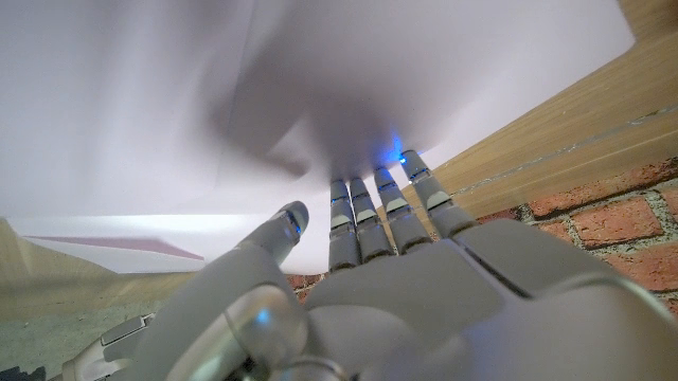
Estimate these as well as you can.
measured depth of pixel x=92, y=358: 0.303 m.
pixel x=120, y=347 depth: 0.316 m.
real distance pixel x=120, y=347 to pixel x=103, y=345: 0.022 m.
